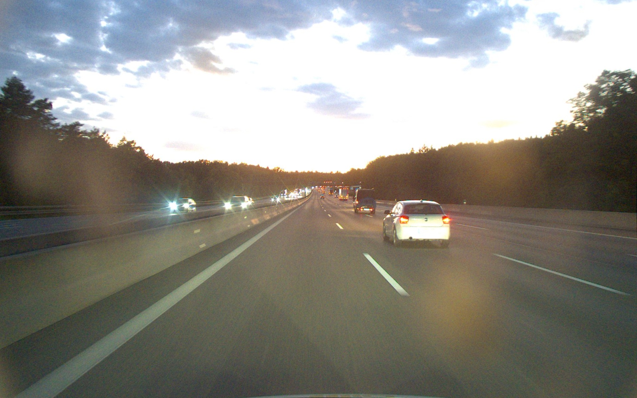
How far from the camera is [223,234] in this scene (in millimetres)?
18672

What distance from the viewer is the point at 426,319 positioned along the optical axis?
22.0 feet

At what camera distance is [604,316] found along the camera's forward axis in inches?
273

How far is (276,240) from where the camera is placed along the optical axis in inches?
723

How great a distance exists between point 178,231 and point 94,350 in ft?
26.4

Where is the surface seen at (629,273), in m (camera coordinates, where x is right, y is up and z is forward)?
(6.09, -1.47, 10.69)

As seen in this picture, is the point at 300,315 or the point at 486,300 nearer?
the point at 300,315

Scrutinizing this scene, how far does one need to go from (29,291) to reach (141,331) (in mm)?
1401

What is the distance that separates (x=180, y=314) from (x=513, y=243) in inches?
516

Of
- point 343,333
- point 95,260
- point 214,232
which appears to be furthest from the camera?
point 214,232

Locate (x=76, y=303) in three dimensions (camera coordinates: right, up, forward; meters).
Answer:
(-3.21, -1.33, 6.96)

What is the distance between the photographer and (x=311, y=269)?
11066 mm

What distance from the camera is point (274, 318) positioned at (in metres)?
6.75

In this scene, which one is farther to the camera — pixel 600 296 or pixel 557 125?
pixel 557 125

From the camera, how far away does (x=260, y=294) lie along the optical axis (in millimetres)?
8317

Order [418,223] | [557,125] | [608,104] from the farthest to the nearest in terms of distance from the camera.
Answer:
[557,125]
[608,104]
[418,223]

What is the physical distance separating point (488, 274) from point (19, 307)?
8066mm

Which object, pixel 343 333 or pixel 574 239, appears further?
pixel 574 239

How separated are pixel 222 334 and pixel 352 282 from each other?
13.3 feet

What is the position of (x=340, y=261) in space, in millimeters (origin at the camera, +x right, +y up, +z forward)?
(394, -1461, 12522)

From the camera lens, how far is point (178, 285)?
30.0ft

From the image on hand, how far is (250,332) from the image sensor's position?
5939 millimetres

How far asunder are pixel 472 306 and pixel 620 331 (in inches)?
74.1
